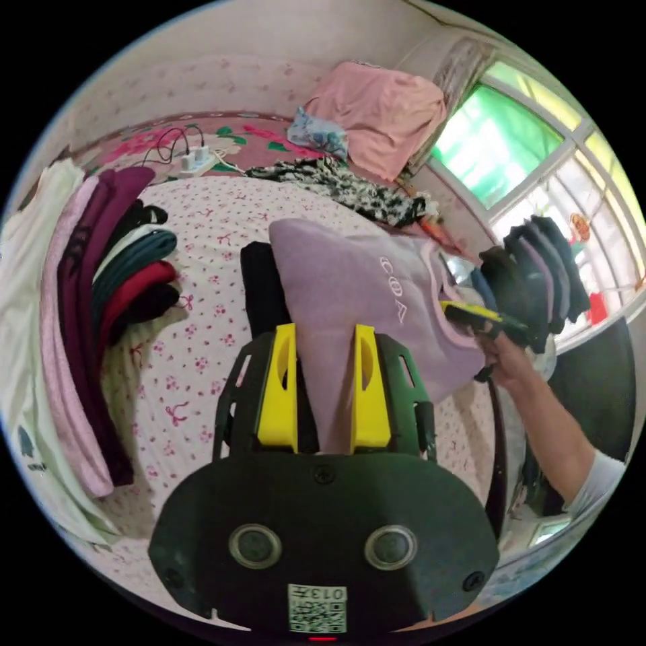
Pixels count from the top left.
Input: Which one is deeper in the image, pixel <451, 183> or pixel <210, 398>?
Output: pixel <451, 183>
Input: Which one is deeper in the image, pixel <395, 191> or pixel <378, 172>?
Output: pixel <378, 172>
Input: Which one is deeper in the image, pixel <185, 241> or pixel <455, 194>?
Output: pixel <455, 194>
